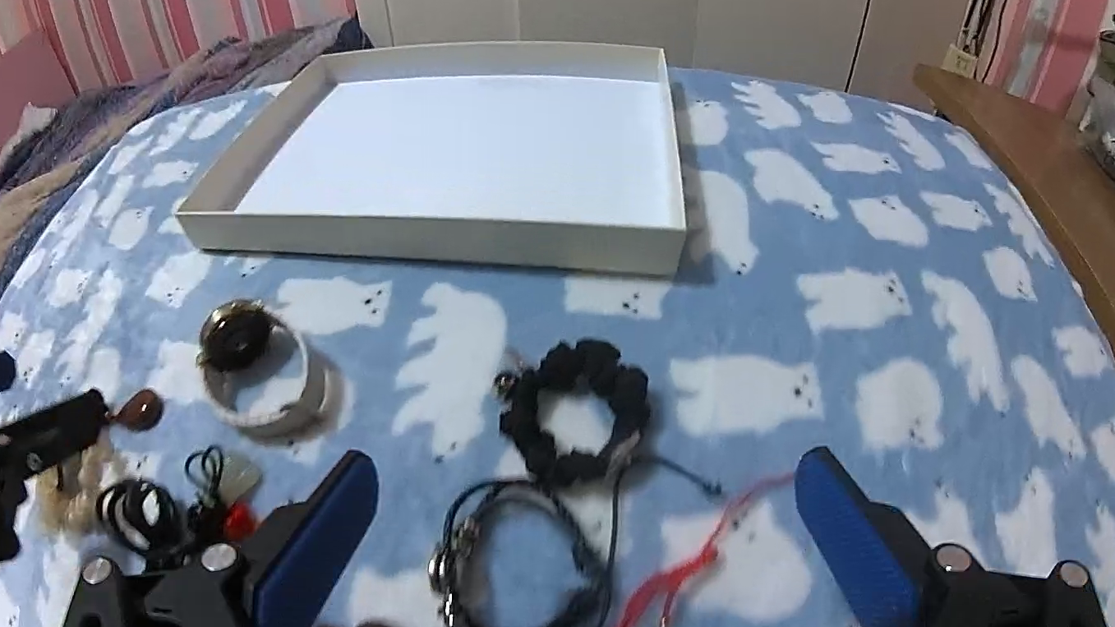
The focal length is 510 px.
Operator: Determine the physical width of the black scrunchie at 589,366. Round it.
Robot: About 6 centimetres, judging by the image.
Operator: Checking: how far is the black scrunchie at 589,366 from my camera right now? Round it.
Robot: The camera is 22 centimetres from the black scrunchie at 589,366.
